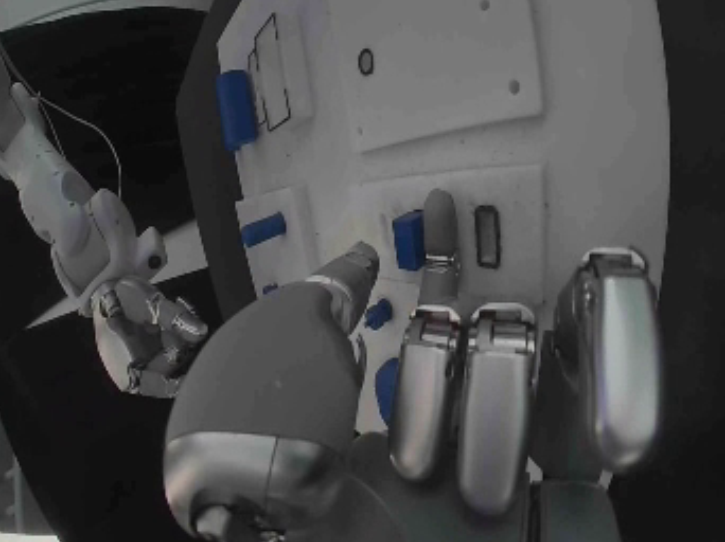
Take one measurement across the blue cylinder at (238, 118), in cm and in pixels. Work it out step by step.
Actual size ≈ 5.8 cm
Edge pixels: (231, 71), (242, 144)
Size in pixels = √((242 - 231)² + (144 - 71)²) = 74 px
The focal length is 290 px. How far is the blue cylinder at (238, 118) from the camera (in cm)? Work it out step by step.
Depth = focal length × actual size / size in pixels = 290 × 5.8 / 74 = 22.7 cm
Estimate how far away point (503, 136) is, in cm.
11.1
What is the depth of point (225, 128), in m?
0.243
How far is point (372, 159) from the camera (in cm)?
16.8
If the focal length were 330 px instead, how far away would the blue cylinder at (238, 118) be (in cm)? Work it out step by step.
Depth = focal length × actual size / size in pixels = 330 × 5.8 / 74 = 25.9 cm
